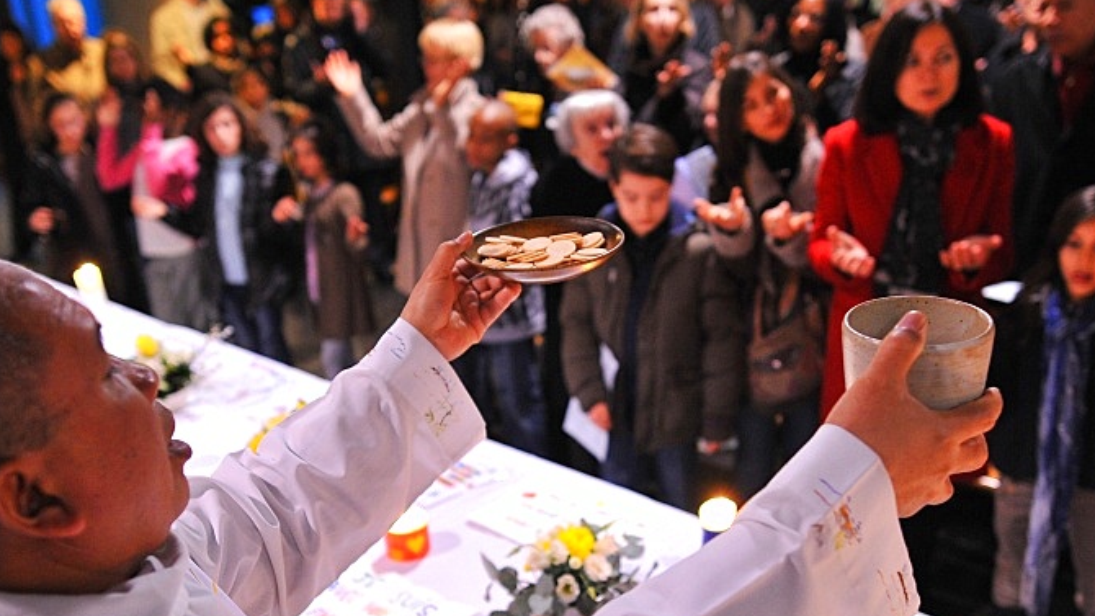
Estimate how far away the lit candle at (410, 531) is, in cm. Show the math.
Edge pixels: (413, 506), (412, 562)
True span: about 11.3 cm
Span in pixels = sqrt((413 - 412)^2 + (562 - 506)^2) = 56 px
Focal length: about 1110 px
Depth = focal length * true span / span in pixels = 1110 * 11.3 / 56 = 224.0 cm
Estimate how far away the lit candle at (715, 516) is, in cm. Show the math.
Edge pixels: (713, 496), (713, 539)
True span: about 6.9 cm
Span in pixels = 539 - 496 = 43 px
Depth = focal length * true span / span in pixels = 1110 * 6.9 / 43 = 178.1 cm
